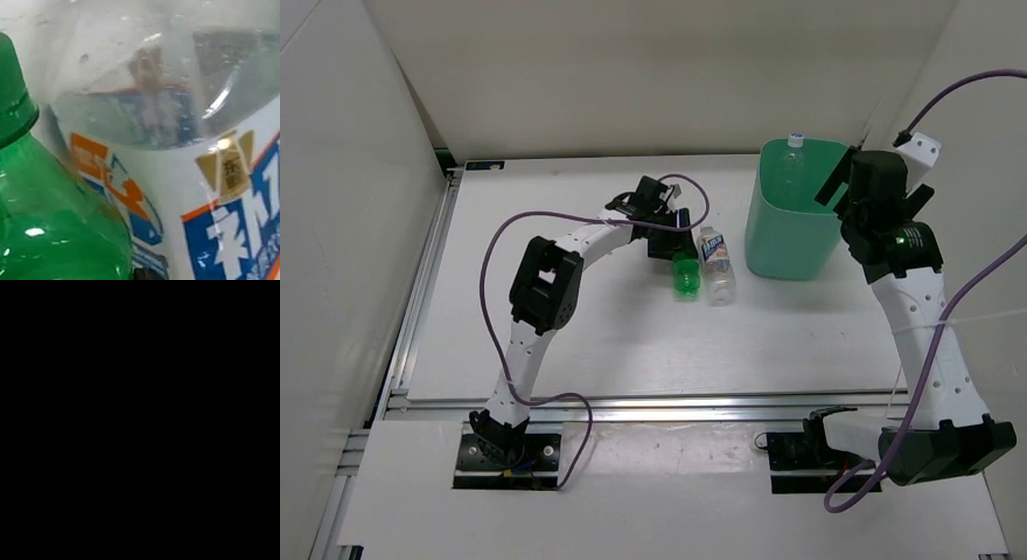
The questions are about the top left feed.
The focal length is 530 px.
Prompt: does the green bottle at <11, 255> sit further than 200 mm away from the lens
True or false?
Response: False

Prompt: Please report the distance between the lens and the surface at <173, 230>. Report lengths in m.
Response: About 0.139 m from the camera.

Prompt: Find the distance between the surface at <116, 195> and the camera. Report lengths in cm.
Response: The depth is 14.7 cm.

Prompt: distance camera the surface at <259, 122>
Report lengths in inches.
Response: It's 5.3 in away.

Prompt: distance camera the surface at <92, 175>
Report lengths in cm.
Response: 15.2 cm.

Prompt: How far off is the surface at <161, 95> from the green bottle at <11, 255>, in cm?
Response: Straight line: 5.1 cm.

